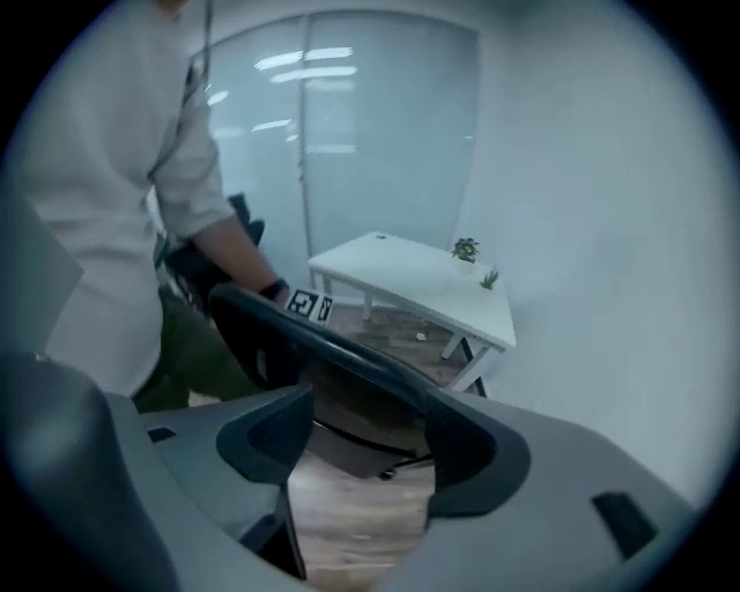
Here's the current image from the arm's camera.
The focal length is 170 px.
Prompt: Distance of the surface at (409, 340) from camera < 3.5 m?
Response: yes

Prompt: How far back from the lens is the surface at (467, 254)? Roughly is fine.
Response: Looks like 0.69 m.

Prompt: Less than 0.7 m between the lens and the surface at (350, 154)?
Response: no

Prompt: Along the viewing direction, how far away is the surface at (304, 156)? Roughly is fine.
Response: Somewhere near 0.92 m.

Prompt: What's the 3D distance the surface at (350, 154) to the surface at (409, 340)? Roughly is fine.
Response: Close to 1.43 m.

